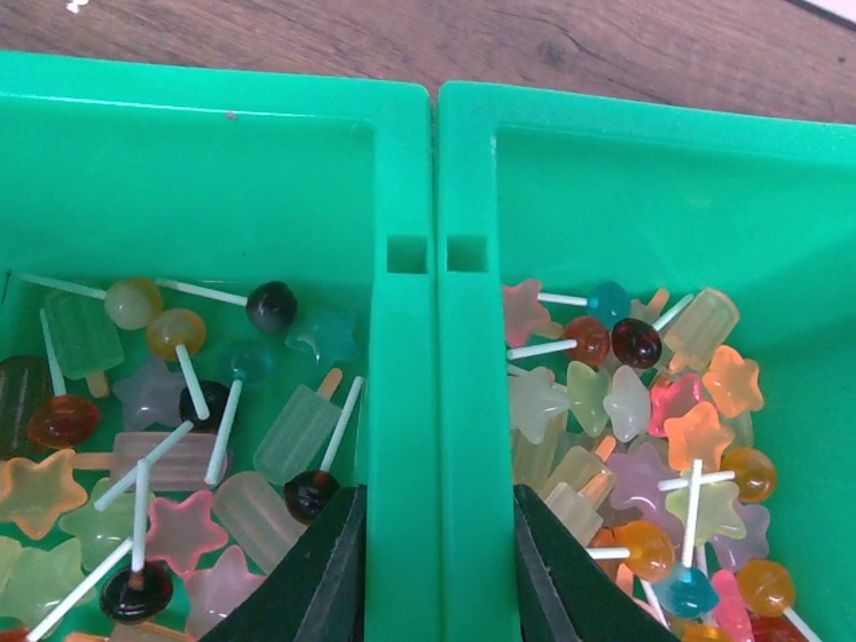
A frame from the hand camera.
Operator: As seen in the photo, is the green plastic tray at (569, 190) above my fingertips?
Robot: Yes.
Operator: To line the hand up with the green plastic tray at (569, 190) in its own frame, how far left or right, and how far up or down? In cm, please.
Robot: It's 3.2 cm to the right and 4.8 cm up.
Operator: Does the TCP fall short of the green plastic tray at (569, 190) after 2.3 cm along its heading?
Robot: yes
